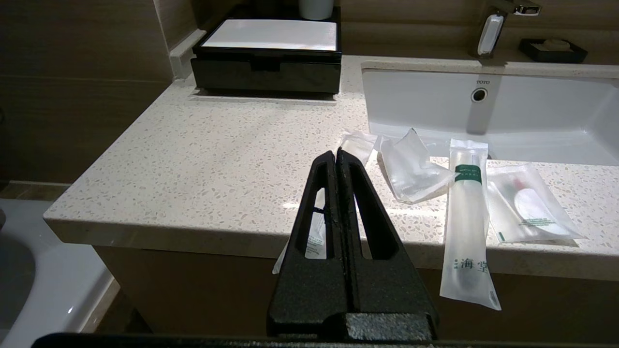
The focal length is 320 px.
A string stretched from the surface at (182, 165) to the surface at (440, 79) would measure 515 mm.
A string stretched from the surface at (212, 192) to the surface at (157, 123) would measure 179 mm.
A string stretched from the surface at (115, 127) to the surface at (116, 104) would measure 59 mm.
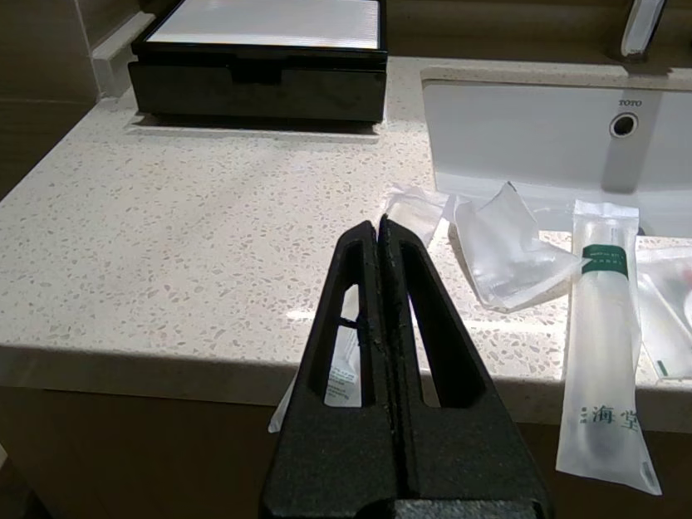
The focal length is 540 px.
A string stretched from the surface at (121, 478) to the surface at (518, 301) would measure 305 mm.
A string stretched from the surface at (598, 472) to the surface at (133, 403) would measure 248 mm.
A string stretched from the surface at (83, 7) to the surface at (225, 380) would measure 405 mm.
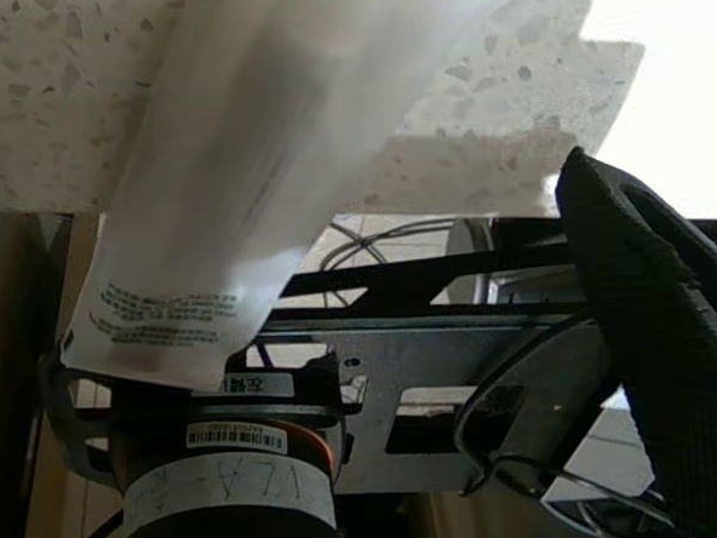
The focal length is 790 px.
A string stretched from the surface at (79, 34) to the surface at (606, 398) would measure 290 mm.
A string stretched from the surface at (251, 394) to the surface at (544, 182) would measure 181 mm.
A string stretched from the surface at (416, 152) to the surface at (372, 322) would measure 169 mm.
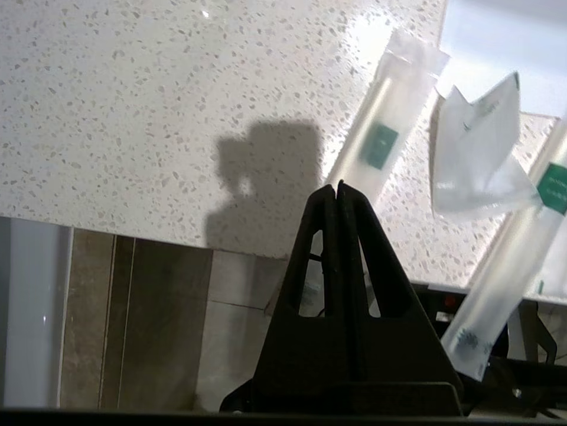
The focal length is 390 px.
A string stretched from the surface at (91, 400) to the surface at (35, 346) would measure 111 mm.
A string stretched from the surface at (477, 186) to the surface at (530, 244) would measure 51 mm.
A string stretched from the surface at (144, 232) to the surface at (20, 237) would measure 329 mm.
